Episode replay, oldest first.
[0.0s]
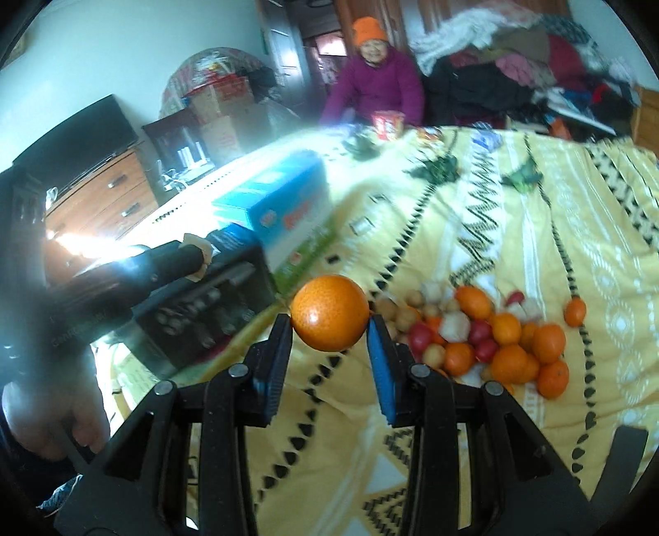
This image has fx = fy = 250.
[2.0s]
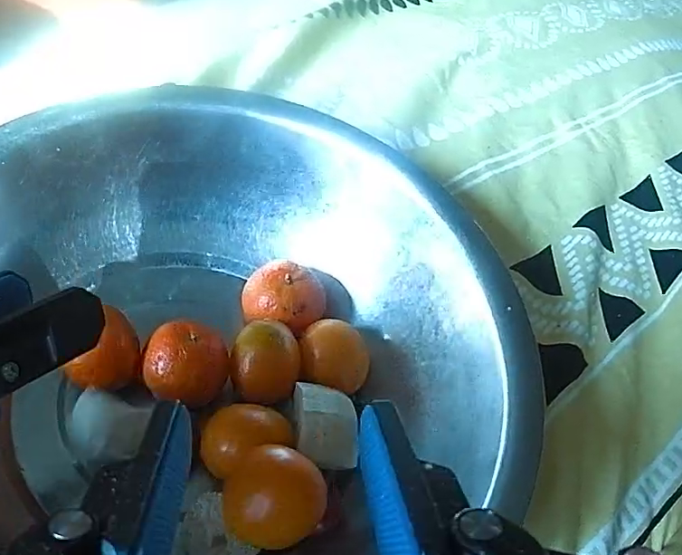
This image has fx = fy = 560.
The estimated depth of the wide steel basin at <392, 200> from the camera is 271 mm.
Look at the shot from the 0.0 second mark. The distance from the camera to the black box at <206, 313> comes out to 241 mm.
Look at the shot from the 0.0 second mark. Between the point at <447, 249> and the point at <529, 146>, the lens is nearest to the point at <447, 249>.
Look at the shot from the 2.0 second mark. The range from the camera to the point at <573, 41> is 507 mm.
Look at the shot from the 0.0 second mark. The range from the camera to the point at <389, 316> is 278 mm.
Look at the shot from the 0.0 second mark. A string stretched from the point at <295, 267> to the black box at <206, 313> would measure 163 mm.
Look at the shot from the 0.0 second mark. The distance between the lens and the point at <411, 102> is 1016 mm.
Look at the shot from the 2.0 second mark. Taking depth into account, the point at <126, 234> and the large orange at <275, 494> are 169 mm apart.
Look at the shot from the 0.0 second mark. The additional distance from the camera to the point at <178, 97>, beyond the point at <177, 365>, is 1143 mm.
